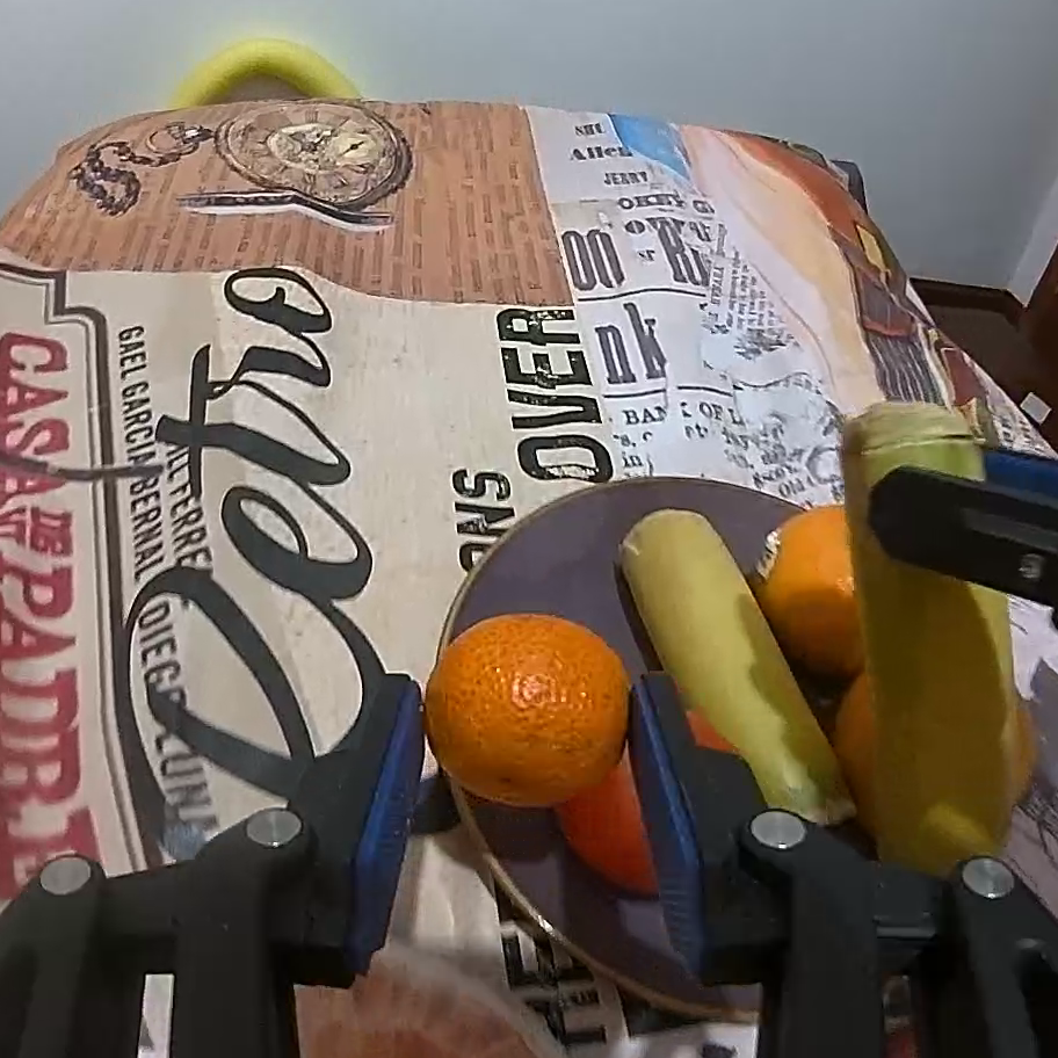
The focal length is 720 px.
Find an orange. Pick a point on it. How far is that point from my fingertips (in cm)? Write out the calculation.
Where the fingertips would meet: at (530, 697), depth ≈ 13.1 cm
Orange: at (526, 698), depth ≈ 10.9 cm
Forward = object depth - fingertip depth = 10.9 - 13.1 = -2.2 cm
Right of the fingertips ≈ -0.1 cm
Down from the fingertips ≈ -0.6 cm
Straight-line distance = √(forward² + right² + down²) = √((-2.2)² + (-0.1)² + (-0.6)²) = 2.3 cm
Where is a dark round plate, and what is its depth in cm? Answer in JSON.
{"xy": [558, 557], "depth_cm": 24.0}
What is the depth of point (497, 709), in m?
0.11
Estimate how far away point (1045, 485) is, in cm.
13.3
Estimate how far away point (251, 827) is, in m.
0.07
